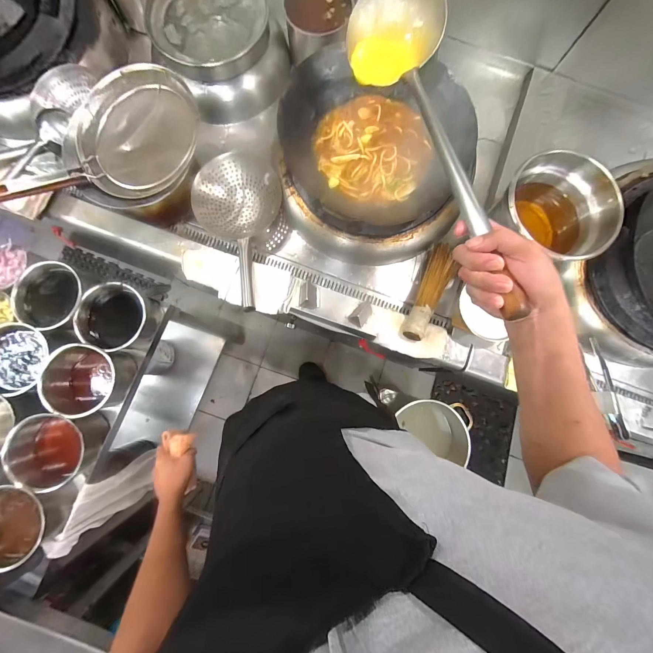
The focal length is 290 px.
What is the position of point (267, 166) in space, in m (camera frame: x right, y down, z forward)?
(-0.157, -0.424, 0.777)

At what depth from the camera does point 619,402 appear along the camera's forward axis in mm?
731

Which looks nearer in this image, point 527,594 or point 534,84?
point 527,594

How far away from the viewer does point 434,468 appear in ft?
0.87

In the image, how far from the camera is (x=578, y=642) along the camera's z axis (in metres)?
0.13

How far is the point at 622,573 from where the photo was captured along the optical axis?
0.509ft

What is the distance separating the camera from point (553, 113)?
0.84m

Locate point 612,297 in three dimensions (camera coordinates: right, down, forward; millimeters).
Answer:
(691, -71, 712)

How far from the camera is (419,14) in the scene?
16.27 inches

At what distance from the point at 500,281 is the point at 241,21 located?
0.96 meters

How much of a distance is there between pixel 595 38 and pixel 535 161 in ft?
1.69

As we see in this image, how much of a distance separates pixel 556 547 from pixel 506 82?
1.23m

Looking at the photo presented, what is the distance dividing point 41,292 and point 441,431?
50.77 inches

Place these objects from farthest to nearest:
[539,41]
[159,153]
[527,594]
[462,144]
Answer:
1. [539,41]
2. [159,153]
3. [462,144]
4. [527,594]

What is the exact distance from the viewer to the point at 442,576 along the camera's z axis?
0.533 feet

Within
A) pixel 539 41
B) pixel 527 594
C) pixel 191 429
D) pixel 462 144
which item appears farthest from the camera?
pixel 191 429

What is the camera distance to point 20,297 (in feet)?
2.20

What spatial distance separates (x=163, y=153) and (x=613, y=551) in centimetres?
91.7

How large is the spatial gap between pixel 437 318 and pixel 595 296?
0.37 m

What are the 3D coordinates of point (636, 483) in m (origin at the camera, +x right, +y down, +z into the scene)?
(1.249, 0.632, 1.185)

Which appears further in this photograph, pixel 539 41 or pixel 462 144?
pixel 539 41

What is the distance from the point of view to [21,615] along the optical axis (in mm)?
627

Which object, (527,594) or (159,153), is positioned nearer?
(527,594)
